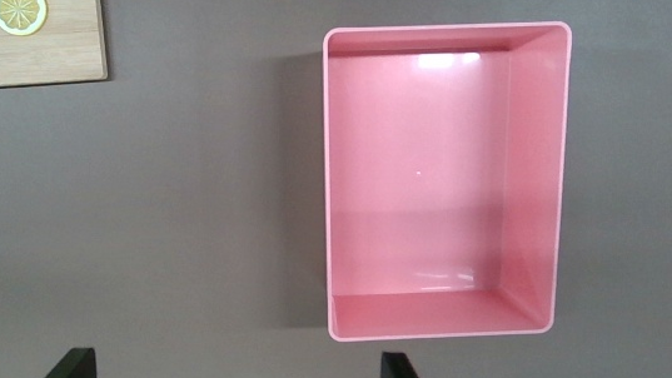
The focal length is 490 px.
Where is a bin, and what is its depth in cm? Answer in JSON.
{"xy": [422, 183], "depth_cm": 58.9}
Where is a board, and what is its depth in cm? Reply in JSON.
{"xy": [59, 58], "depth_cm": 55.0}
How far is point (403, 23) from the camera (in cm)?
55.8
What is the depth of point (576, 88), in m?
0.57
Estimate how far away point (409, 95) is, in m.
0.57
